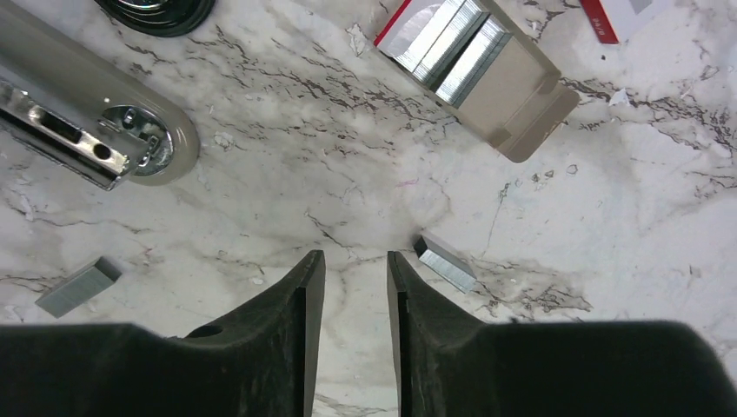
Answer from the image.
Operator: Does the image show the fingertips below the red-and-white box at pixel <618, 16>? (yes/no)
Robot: yes
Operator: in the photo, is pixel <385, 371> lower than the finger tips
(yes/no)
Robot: yes
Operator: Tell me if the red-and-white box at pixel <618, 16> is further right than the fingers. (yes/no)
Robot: yes
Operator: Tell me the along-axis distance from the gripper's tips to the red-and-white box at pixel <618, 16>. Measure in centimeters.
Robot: 7.2
